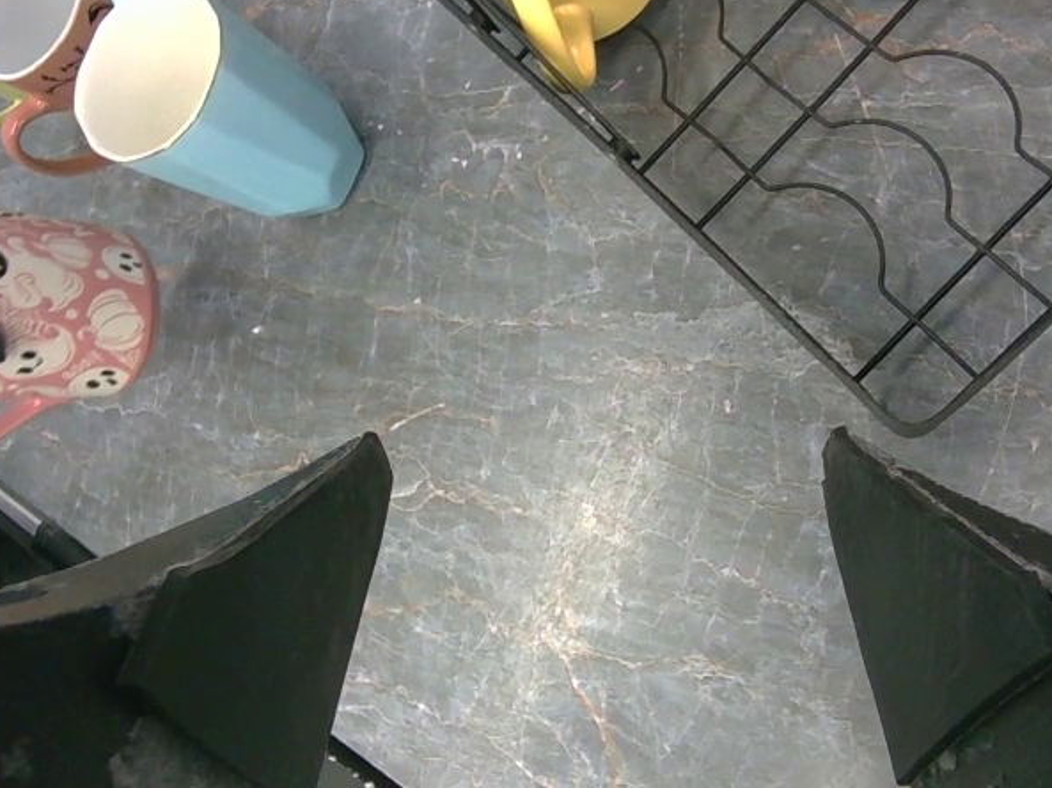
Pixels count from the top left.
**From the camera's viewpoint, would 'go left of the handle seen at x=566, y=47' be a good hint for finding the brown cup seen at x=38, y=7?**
yes

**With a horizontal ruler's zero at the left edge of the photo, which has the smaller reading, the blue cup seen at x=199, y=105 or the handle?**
the blue cup

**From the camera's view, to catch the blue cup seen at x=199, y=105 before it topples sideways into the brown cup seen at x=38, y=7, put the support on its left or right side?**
left

